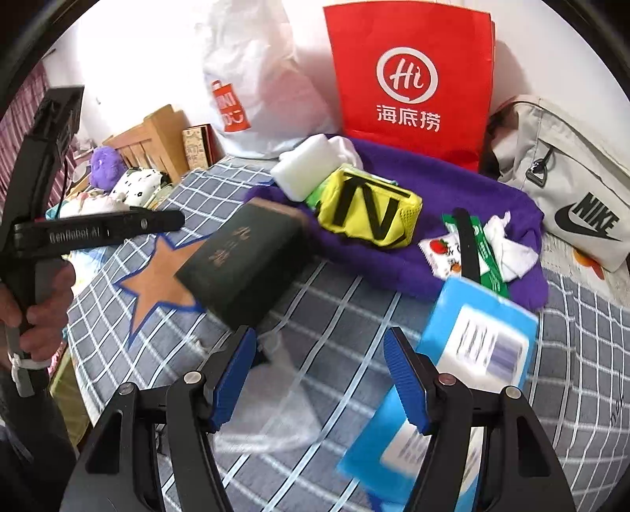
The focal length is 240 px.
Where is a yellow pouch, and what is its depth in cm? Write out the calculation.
Pixel: (362, 206)
Edges: (321, 192), (415, 222)
Apparent size = sqrt((415 - 321)^2 + (222 - 192)^2) = 99 px
Real size ≈ 10.5 cm
Distance = focal length * real size / apparent size = 240 * 10.5 / 99 = 25.5 cm
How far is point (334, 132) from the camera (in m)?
0.383
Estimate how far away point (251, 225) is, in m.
0.220
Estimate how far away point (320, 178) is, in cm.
28.7
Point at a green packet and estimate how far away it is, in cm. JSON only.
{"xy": [491, 278], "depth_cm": 20.2}
